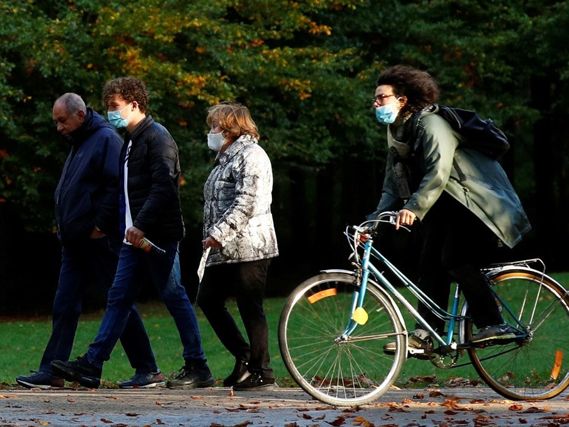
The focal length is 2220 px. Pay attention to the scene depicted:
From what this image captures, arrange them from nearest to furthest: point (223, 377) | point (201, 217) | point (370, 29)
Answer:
point (223, 377)
point (201, 217)
point (370, 29)

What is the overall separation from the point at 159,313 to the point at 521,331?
93.5 feet

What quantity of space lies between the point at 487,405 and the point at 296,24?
27.5 m

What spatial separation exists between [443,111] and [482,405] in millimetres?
1652

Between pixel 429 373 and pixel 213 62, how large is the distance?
17754mm

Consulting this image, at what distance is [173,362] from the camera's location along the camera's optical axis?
80.5 ft

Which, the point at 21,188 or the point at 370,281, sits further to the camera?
the point at 21,188

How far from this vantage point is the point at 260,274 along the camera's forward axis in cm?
1385

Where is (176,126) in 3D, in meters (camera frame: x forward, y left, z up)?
(37.48, 1.83, 1.47)

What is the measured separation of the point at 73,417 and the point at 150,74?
2347 centimetres

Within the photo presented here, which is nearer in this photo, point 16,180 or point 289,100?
point 16,180

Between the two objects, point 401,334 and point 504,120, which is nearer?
point 401,334

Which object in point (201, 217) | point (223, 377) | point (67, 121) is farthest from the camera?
point (201, 217)

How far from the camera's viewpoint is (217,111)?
46.1 feet

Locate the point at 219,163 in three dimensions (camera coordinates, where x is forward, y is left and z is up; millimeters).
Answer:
(14105, 413, 319)

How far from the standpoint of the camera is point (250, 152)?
13.8 metres

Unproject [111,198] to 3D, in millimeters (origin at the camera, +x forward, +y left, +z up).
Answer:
(14578, 1137, 99)

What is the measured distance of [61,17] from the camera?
117ft

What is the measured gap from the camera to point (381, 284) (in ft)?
42.2

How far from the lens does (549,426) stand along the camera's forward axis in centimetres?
1058

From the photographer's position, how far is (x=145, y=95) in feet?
48.6

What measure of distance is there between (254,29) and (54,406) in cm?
2719

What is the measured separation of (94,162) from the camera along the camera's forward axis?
1473cm
